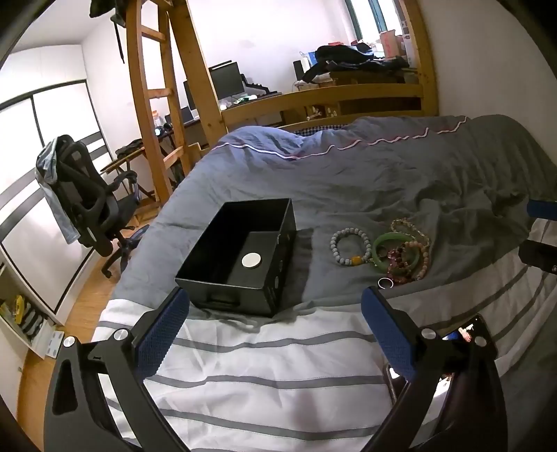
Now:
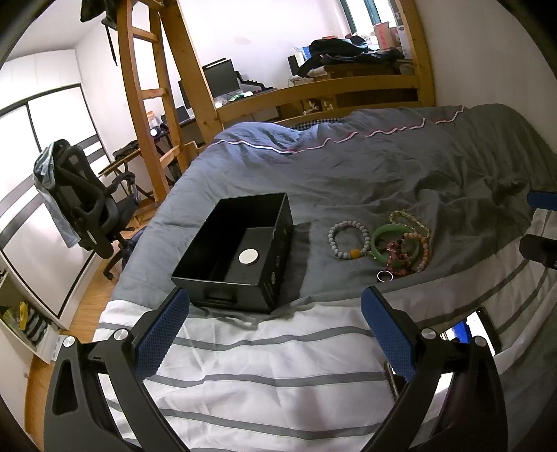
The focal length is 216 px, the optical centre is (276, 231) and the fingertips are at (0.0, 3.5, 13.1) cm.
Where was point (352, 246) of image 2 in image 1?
[353, 253]
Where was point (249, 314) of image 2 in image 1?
[250, 317]
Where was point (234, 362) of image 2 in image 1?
[235, 364]
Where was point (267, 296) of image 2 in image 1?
[270, 300]
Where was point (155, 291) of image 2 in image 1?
[156, 291]
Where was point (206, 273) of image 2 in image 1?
[208, 275]
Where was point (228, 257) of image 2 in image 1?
[230, 260]
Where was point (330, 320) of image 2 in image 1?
[330, 324]
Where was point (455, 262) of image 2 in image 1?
[454, 271]
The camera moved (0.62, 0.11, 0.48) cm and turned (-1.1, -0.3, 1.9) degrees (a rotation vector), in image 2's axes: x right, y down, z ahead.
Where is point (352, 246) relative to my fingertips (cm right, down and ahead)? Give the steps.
Same point in image 1: (353, 253)
Lens distortion: small
Corrected for the turn = (353, 253) rotated by (1.1, 0.3, -1.9) degrees = (355, 246)
Disparity in x = 355 - 352 = 3 px, too small to triangulate
Estimated depth ≈ 29.2 cm
Right of the camera ≈ 10.8 cm
Down from the camera ≈ 2.2 cm
Offset = (right, down, depth) - fingertips = (10.8, 2.2, 29.2) - (0.0, 3.5, 13.1) = (10.8, -1.3, 16.1) cm
Is that point where the fingertips would close? no
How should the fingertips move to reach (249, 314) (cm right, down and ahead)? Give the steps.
Same point in image 1: (250, 317)
Lens distortion: small
Corrected for the turn = (250, 317) rotated by (1.1, 0.3, -1.9) degrees = (254, 313)
Disparity in x = 254 - 249 = 5 px, too small to triangulate
Estimated depth ≈ 23.7 cm
Right of the camera ≈ -3.2 cm
Down from the camera ≈ 9.7 cm
Offset = (right, down, depth) - fingertips = (-3.2, 9.7, 23.7) - (0.0, 3.5, 13.1) = (-3.2, 6.2, 10.6) cm
Is that point where the fingertips would close? no
